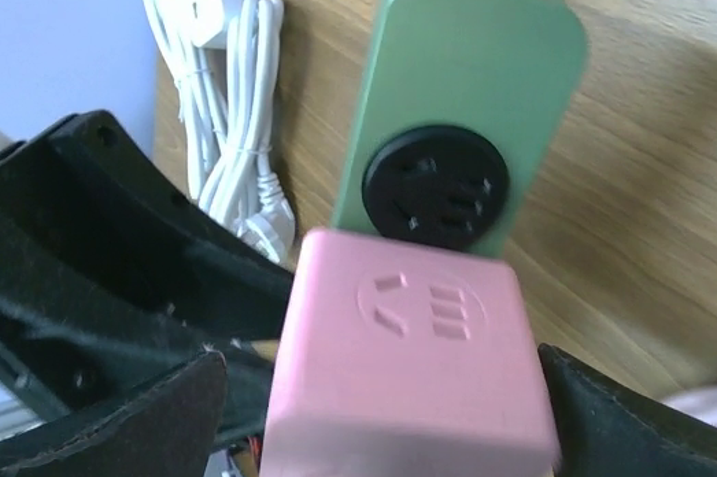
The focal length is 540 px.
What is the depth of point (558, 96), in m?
0.12
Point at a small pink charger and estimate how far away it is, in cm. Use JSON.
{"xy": [411, 443], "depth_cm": 10.4}
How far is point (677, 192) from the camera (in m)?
0.18
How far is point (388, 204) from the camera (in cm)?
13.9
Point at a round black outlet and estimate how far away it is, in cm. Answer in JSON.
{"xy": [436, 184], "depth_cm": 13.5}
